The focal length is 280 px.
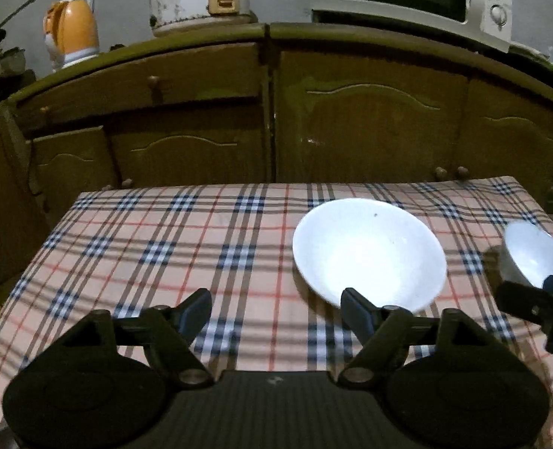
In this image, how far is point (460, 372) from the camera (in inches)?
2.01

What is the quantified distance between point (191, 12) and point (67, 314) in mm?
640

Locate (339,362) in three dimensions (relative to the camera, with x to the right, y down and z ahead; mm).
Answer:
(54, 118, 215)

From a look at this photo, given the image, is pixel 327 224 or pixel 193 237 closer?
pixel 327 224

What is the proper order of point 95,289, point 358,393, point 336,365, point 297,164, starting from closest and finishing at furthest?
1. point 358,393
2. point 336,365
3. point 95,289
4. point 297,164

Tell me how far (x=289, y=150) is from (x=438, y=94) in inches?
12.43

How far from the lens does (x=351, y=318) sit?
119 mm

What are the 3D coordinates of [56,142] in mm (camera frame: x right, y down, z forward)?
(-587, -221, 550)

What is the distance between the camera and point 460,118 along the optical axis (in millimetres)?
437

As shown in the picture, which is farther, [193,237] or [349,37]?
[349,37]

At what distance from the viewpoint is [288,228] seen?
348 millimetres

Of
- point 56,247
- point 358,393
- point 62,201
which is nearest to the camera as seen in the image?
point 358,393

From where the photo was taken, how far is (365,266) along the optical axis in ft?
0.95

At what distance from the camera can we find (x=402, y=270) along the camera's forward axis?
270mm

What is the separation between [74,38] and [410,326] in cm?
90.8

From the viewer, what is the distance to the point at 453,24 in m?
0.37

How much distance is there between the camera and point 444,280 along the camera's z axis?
0.21 m

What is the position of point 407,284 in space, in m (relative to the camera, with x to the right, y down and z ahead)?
(0.131, 0.060, 0.254)

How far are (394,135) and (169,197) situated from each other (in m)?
0.42

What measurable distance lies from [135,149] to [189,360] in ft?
2.03

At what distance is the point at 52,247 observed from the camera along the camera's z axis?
1.045ft

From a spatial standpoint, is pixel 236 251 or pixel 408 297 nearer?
pixel 408 297

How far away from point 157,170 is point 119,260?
13.43 inches
